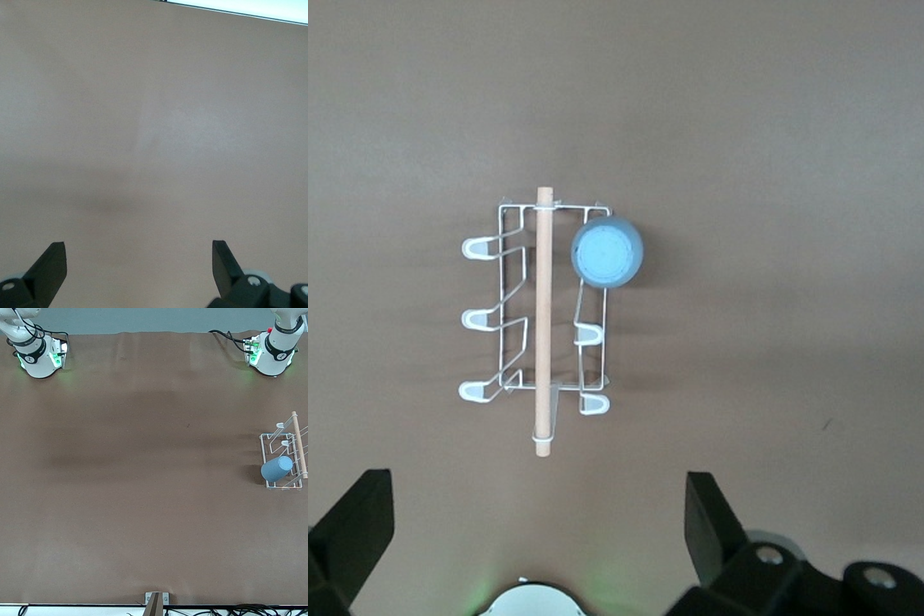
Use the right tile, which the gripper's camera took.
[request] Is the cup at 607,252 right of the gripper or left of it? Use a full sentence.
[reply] With respect to the fingers, the cup at 607,252 is located on the right.
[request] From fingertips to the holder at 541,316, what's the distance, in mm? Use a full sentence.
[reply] Right now, the holder at 541,316 is 294 millimetres from the gripper tips.
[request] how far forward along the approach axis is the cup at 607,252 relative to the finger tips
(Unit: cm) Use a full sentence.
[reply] The approach-axis offset between the TCP and the cup at 607,252 is 29.3 centimetres.
